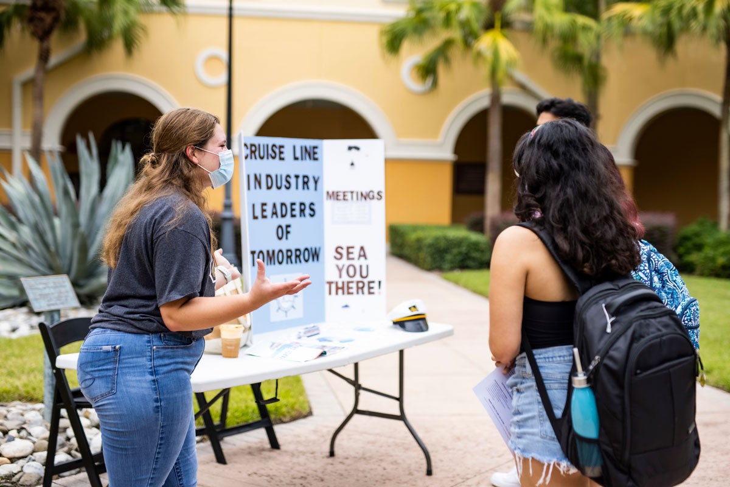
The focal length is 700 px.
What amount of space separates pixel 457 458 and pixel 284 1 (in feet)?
46.5

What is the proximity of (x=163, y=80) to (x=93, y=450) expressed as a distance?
43.8 feet

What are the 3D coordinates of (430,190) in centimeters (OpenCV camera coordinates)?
(160, -129, 1712)

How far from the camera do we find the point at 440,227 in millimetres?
15344

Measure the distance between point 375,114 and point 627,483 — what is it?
50.1 feet

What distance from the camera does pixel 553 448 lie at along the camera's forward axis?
2.13 metres

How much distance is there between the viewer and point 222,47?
1605 centimetres

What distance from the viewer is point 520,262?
210cm

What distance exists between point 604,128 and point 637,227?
15929mm

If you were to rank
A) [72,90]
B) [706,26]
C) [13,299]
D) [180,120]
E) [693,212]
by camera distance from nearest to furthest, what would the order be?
[180,120]
[13,299]
[706,26]
[72,90]
[693,212]

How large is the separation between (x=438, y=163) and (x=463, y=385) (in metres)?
11.7

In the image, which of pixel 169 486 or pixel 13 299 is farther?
pixel 13 299

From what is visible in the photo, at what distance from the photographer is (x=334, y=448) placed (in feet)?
14.1

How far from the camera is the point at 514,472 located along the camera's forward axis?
3.80 meters

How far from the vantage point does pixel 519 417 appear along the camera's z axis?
222 centimetres

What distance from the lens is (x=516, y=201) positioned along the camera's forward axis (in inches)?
89.6

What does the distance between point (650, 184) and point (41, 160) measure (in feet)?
55.6

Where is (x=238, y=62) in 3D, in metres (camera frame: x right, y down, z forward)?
(-2.92, -4.18, 16.16)

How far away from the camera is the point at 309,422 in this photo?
4.88m

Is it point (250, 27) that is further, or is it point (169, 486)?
point (250, 27)

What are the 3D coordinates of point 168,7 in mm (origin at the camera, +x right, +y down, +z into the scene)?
(-4170, -5011, 14867)

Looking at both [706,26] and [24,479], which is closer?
[24,479]

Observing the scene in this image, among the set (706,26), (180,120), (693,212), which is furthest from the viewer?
(693,212)
